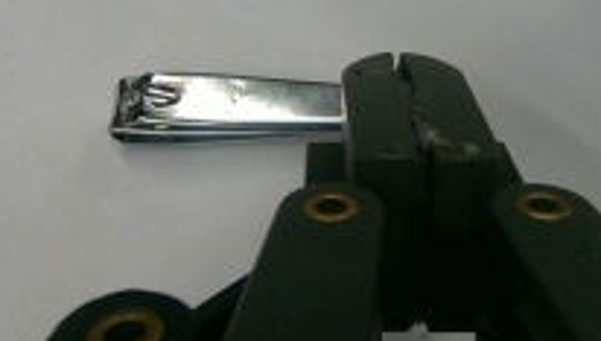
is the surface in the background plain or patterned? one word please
plain
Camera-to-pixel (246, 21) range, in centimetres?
13.5 centimeters
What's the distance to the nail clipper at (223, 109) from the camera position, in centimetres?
12.3 centimeters
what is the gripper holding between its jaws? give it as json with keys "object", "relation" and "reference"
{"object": "nail clipper", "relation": "held between", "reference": "gripper jaws"}
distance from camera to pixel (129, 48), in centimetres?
13.9 centimeters
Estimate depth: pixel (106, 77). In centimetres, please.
13.7 centimeters
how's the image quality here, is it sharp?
it's a bit blurry and low-res, with fairly dim lighting.
